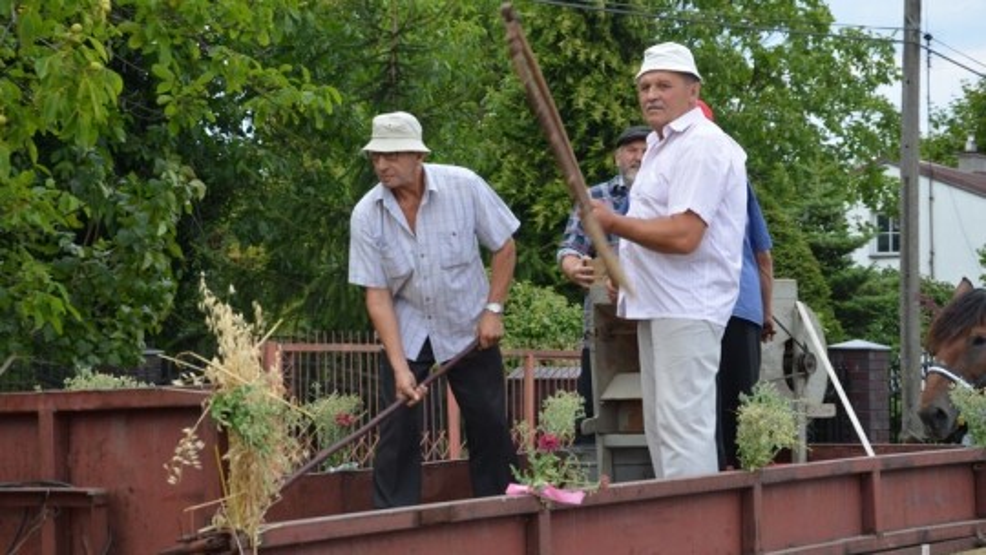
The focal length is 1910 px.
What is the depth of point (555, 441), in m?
6.102
